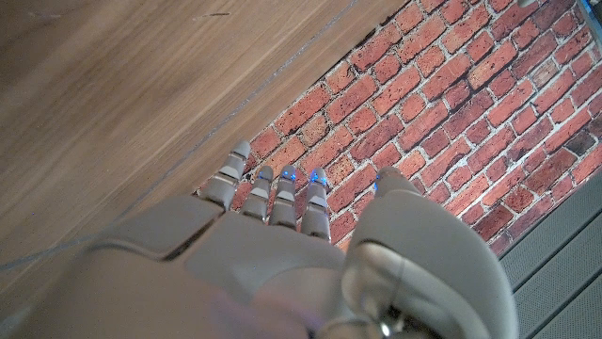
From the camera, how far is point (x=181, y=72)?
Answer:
20.6 cm
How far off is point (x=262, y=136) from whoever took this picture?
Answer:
63.1 cm
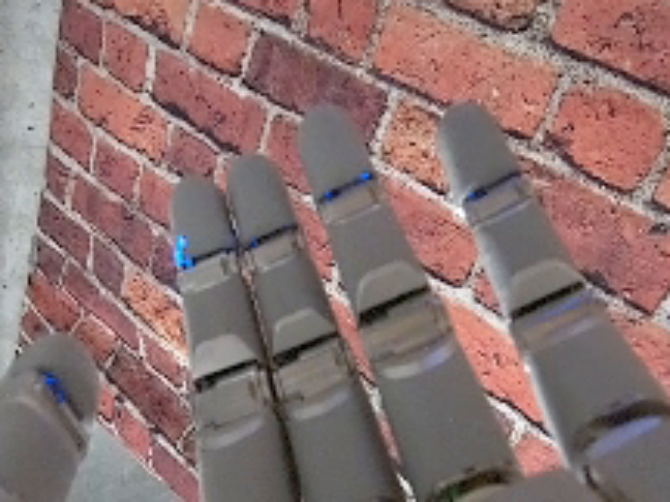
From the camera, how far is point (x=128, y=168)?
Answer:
94.2 cm
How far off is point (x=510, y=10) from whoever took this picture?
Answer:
62.6 cm
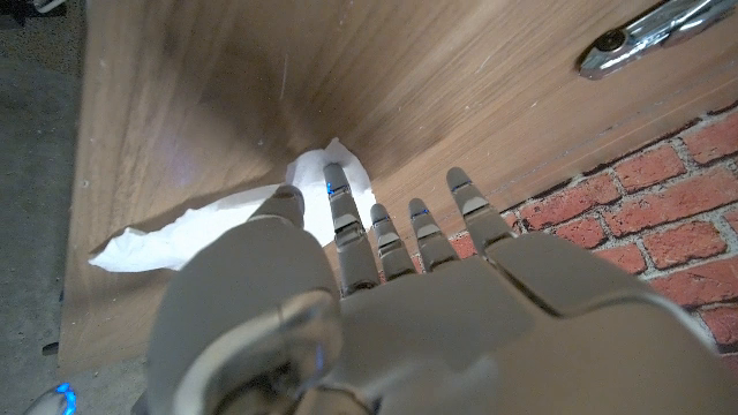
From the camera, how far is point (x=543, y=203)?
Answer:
60.4 cm
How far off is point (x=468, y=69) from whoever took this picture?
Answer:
14.0 cm
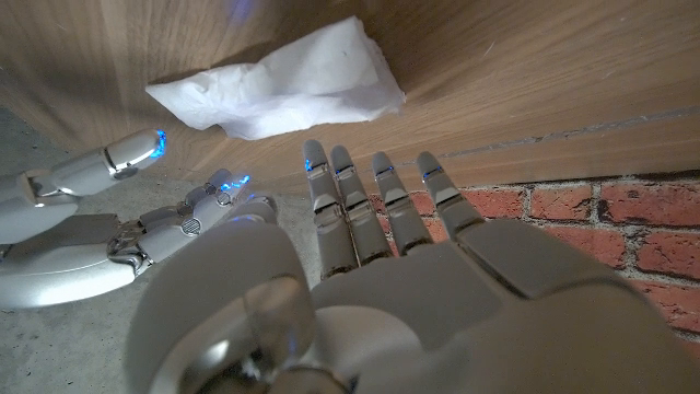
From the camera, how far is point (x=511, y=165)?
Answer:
37.6 cm
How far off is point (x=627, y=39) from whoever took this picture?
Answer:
12.8 cm
